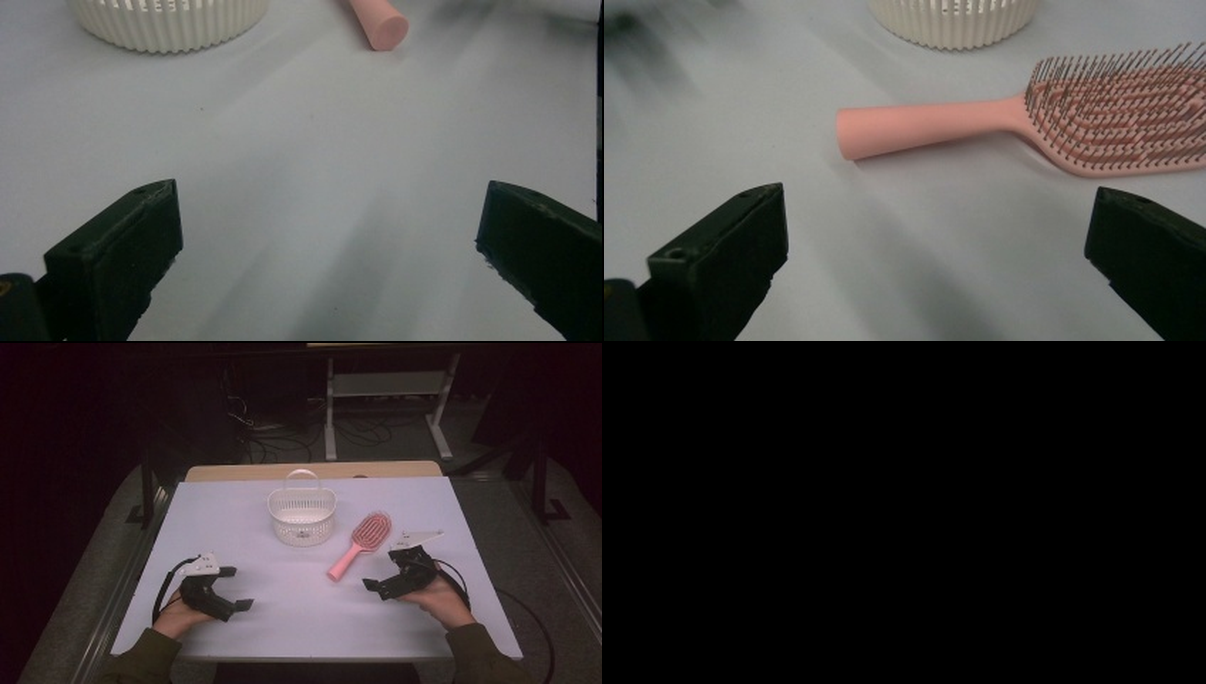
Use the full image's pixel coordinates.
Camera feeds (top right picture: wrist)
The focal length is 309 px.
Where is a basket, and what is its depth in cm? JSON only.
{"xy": [955, 21], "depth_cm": 20.5}
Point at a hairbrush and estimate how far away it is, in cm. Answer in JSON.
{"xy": [1002, 120], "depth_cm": 16.9}
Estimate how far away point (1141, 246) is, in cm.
7.3
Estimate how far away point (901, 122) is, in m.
0.17
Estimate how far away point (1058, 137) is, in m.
0.17
